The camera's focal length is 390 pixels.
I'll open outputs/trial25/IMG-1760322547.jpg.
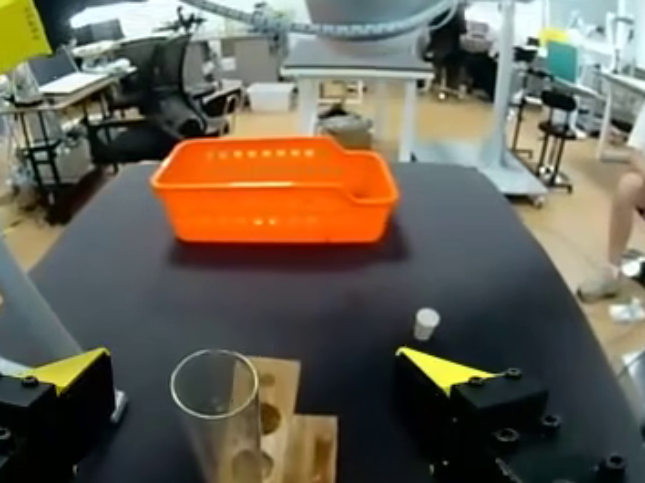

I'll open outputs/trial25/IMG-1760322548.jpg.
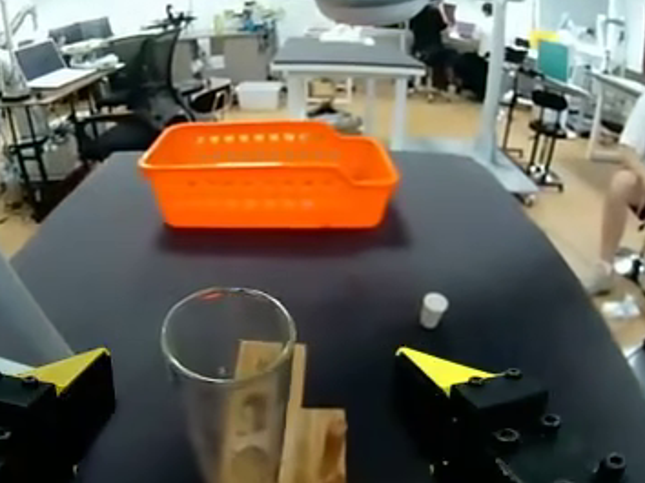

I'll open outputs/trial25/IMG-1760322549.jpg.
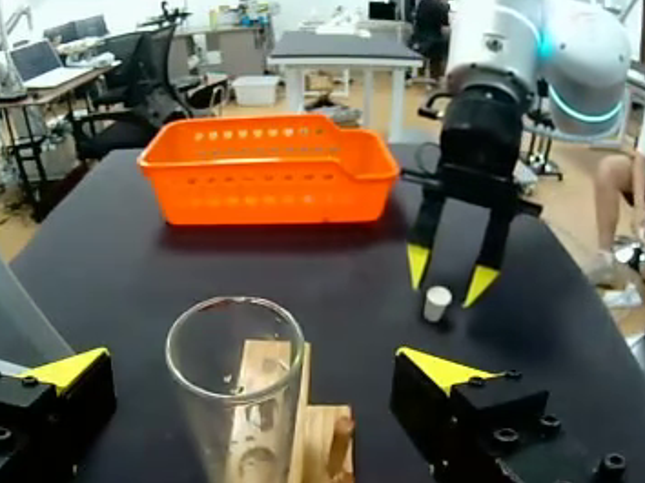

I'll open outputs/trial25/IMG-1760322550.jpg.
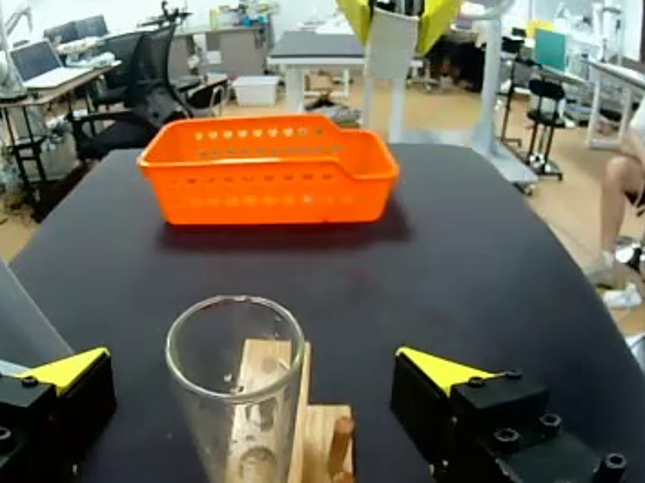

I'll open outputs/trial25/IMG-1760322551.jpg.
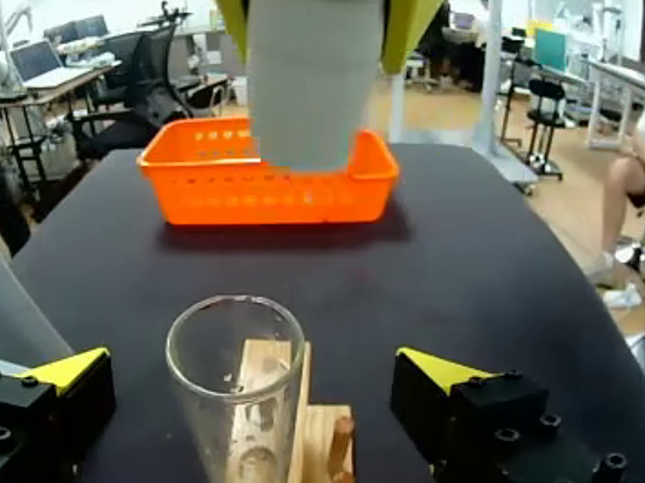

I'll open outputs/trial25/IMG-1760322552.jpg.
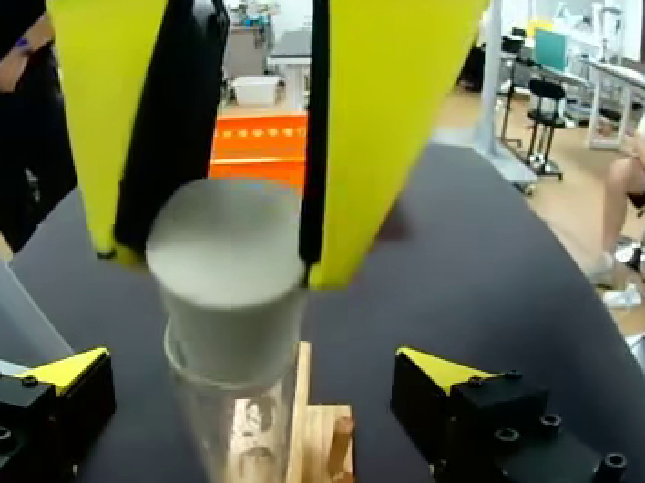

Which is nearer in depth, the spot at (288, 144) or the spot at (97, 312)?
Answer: The spot at (97, 312).
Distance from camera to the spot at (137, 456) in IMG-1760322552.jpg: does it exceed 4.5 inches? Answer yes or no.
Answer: Yes.
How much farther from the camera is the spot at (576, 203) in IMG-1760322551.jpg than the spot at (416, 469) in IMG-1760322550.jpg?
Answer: 73.7 inches.
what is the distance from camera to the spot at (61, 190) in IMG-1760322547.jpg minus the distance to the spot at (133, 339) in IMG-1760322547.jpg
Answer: 65.4 inches.
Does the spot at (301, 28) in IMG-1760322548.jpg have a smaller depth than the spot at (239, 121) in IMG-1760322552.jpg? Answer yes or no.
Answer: No.
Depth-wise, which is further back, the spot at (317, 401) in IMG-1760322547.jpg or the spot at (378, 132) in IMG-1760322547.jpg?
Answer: The spot at (378, 132) in IMG-1760322547.jpg.
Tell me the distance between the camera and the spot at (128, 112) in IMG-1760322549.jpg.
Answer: 53.8 inches.
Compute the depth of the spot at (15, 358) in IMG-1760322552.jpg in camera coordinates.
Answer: 10.1 inches.
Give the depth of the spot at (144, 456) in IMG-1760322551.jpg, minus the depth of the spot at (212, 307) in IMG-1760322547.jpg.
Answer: -6.7 inches.
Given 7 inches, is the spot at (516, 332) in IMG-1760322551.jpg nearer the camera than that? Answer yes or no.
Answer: No.
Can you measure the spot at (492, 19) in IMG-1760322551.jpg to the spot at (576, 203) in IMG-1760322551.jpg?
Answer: 48.3 inches.
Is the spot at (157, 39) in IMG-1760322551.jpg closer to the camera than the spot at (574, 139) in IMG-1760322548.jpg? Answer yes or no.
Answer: Yes.
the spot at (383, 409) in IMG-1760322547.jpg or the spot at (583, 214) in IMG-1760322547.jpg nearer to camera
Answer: The spot at (383, 409) in IMG-1760322547.jpg.
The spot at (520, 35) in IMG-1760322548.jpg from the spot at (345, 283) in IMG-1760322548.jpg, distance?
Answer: 237.0 inches.
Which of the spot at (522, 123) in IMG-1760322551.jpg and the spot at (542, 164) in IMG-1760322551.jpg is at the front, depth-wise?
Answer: The spot at (542, 164) in IMG-1760322551.jpg.
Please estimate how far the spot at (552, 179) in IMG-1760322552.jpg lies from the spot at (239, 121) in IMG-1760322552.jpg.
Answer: 100.3 inches.
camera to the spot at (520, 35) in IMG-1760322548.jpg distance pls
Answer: 182.4 inches.
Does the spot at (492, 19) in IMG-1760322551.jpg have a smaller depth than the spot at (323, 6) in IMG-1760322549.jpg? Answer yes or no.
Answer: Yes.
